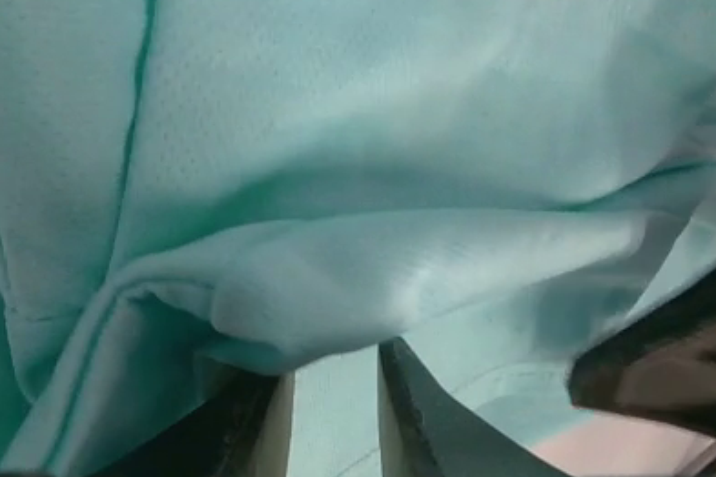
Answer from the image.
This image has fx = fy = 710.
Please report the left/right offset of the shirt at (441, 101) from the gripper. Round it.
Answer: 2 centimeters right
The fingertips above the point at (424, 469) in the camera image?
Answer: yes
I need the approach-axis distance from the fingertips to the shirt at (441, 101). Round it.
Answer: 3 centimeters
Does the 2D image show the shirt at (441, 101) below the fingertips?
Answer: no
